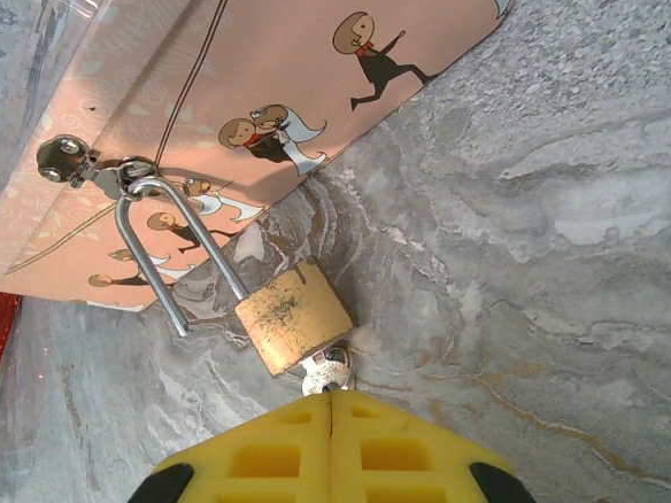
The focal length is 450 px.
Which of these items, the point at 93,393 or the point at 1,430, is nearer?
the point at 93,393

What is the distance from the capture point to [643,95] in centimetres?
9.7

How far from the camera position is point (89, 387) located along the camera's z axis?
279 mm

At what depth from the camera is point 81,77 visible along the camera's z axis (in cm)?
11.0

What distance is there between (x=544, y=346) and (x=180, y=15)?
0.111 m

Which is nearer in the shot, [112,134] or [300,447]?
[300,447]

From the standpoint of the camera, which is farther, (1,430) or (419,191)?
(1,430)

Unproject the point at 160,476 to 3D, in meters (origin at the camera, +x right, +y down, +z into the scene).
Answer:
(-0.024, 0.031, 0.062)

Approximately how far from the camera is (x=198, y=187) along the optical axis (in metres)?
0.160

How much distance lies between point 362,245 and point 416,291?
27mm

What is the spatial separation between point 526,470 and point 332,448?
0.169 feet

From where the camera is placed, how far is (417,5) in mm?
115

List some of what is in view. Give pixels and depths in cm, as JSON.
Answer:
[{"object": "pink cartoon tin", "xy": [268, 74], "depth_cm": 12.4}, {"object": "silver key", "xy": [326, 371], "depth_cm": 13.3}, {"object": "small brass padlock", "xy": [293, 317], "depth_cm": 13.0}]

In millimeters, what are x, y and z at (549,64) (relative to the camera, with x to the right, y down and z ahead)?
(54, -47, 113)

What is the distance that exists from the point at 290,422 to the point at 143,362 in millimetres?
183

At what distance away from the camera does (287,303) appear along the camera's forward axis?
131mm

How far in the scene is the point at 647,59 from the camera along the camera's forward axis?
0.098 m

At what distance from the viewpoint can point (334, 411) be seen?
8.1 cm
